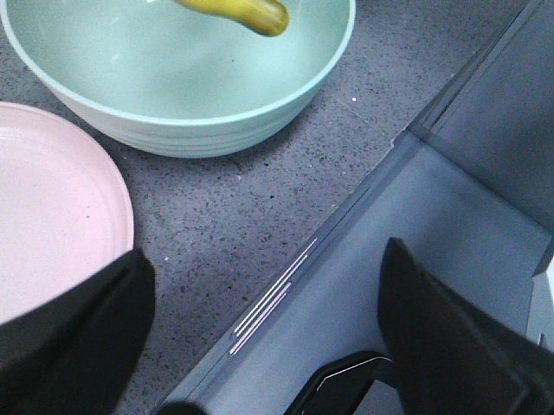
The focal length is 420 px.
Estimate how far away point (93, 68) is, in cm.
29.2
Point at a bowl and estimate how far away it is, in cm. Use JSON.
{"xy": [176, 81], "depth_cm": 32.0}
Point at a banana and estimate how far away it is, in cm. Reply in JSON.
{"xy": [264, 16], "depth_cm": 17.2}
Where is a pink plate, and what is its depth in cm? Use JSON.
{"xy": [66, 212], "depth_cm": 26.9}
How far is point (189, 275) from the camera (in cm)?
26.4
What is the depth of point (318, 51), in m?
0.280
